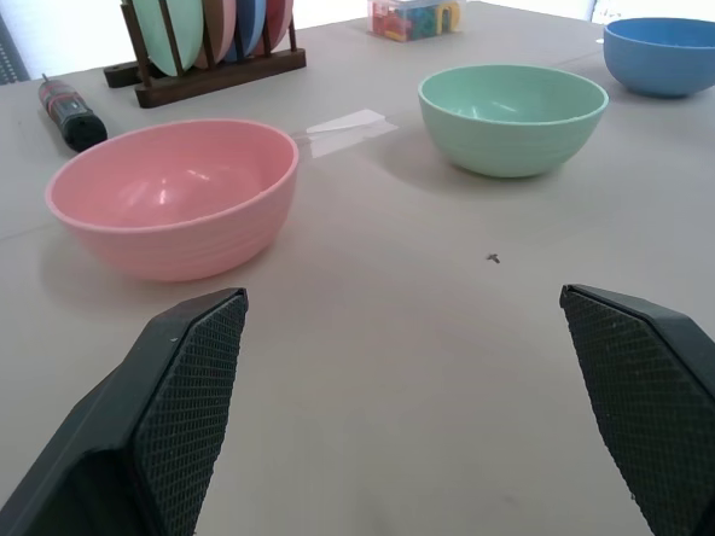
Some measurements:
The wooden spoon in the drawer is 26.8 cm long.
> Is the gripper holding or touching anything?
No, the gripper is open and holds nothing.
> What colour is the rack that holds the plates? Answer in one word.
Brown
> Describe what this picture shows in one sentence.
An open black gripper faces a pale tabletop with pink, green and blue bowls, a rack of coloured plates, a screwdriver-like tool and a clear box of colourful pieces.
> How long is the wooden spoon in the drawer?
26.8 cm
> How far back from the lens is the pink bowl @ (172,197)? [mm] Roughly is fine. Number only.
336
